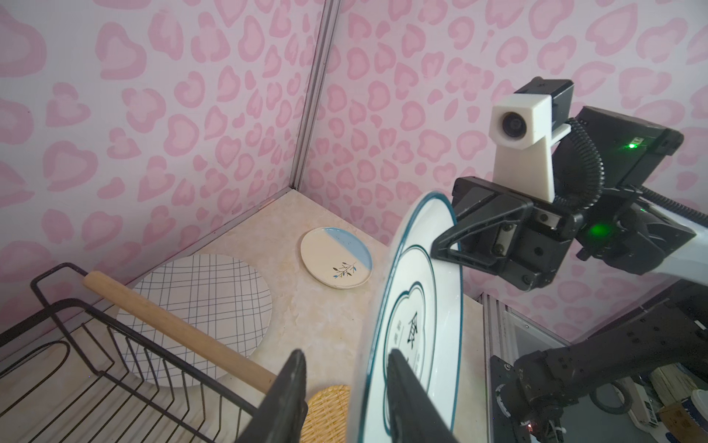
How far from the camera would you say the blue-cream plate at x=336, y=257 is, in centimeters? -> Close to 69.0 cm.
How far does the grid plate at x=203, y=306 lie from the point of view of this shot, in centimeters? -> 47.9 cm or so.
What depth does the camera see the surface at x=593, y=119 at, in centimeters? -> Close to 22.2 cm.
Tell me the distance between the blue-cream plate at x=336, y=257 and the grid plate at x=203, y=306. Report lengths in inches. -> 13.1 in
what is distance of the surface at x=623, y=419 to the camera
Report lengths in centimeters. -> Maybe 60.0 cm.
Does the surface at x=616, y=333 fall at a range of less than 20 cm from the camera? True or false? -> False
